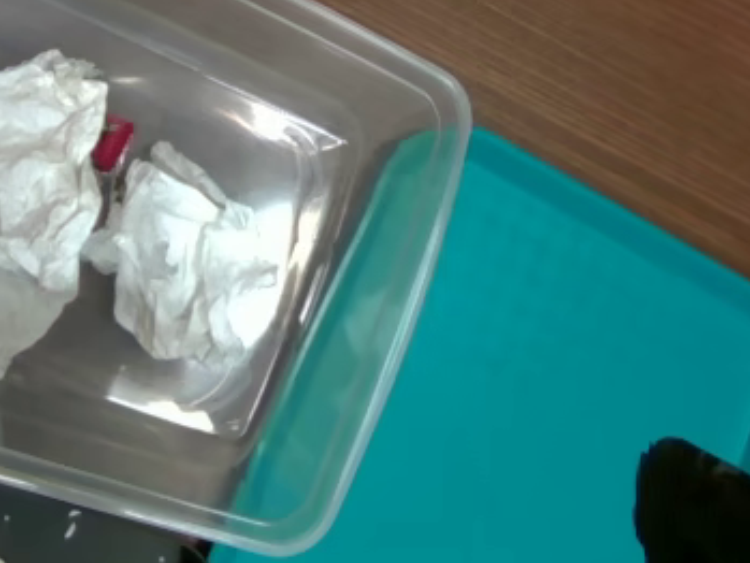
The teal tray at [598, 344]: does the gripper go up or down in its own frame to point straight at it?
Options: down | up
down
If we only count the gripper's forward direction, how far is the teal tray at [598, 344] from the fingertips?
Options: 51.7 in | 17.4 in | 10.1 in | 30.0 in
10.1 in
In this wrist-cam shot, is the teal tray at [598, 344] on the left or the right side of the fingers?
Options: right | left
right
